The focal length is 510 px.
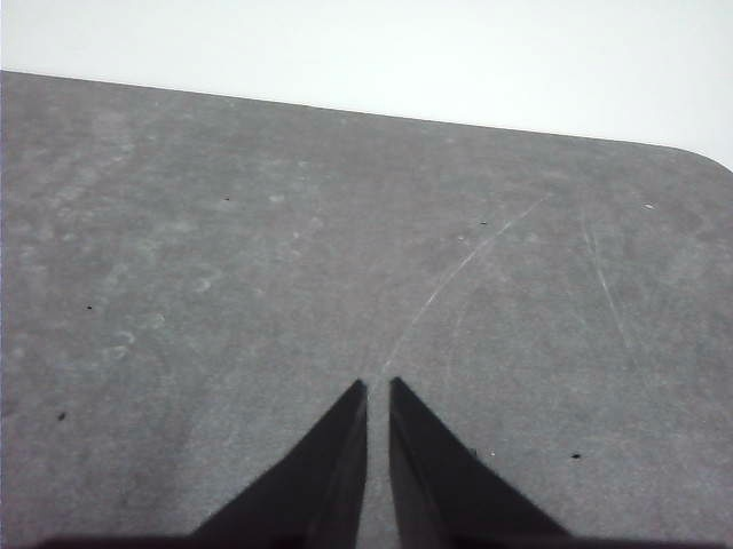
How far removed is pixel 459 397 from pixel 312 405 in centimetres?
8.1

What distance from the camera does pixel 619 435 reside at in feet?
0.910

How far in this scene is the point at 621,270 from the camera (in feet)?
1.394

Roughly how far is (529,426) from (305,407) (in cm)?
11.9

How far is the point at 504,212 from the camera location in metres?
0.490

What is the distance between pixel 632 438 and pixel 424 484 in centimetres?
24.5

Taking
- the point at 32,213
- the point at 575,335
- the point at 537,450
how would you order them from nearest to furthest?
the point at 537,450 → the point at 575,335 → the point at 32,213

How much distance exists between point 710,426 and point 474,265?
182mm

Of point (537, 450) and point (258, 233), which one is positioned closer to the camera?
point (537, 450)

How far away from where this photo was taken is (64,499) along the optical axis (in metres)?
0.210

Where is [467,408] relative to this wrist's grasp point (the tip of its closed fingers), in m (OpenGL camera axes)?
(0.049, -0.044, -0.156)

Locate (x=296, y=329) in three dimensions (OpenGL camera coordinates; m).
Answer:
(-0.048, -0.035, -0.314)

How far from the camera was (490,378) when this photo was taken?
30.1 centimetres

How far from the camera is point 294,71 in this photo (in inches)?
25.46

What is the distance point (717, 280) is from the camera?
0.433m

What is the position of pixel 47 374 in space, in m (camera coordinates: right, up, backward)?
(-0.165, -0.051, -0.262)

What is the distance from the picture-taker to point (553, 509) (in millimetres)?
236

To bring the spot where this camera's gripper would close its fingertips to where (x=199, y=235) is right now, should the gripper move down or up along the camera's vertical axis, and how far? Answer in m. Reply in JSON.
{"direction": "up", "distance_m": 0.058}

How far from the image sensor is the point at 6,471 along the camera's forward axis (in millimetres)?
216

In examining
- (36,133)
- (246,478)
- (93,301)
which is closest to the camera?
(246,478)

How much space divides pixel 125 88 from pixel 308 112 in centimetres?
22.7

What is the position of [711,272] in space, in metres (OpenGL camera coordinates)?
(0.287, 0.000, -0.443)

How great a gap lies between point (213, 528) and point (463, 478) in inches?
1.42

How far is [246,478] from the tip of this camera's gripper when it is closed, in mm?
135

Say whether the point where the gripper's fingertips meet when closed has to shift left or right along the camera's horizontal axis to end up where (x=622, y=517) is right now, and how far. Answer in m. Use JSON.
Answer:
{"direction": "right", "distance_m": 0.112}

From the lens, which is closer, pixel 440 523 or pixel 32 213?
pixel 440 523

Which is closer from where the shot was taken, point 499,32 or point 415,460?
point 415,460
